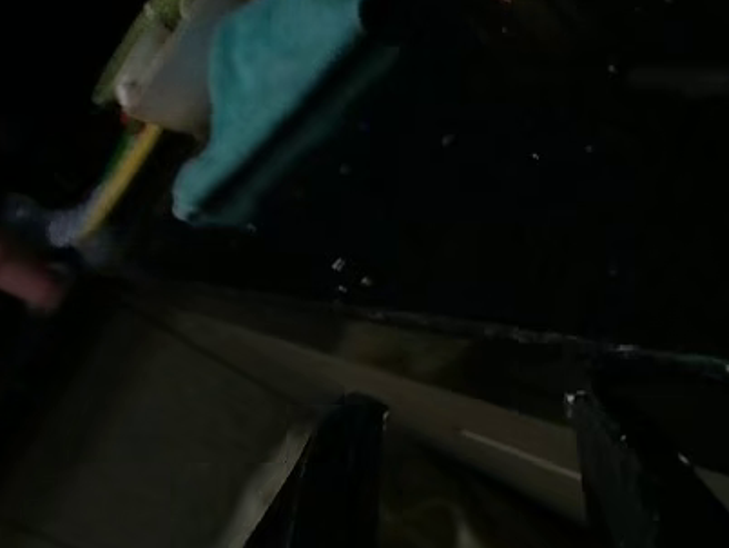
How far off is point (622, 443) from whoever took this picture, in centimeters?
Approximately 8.7 centimeters.

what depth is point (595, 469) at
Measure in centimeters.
9.2 centimeters or so.

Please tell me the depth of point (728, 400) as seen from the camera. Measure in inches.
3.8 inches, roughly.

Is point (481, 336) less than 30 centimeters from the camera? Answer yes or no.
Yes

